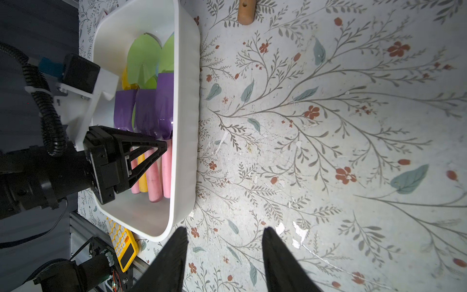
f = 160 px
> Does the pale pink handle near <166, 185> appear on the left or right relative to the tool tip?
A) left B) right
A
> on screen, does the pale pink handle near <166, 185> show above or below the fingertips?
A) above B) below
A
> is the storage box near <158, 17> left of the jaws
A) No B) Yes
B
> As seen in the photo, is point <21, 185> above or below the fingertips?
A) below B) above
B
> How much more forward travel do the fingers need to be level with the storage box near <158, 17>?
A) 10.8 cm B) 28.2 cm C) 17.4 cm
B
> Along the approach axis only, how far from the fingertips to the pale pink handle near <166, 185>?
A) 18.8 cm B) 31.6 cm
A
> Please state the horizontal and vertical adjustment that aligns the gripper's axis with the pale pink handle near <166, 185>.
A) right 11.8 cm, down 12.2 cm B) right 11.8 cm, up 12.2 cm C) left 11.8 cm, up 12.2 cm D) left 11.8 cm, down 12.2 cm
D
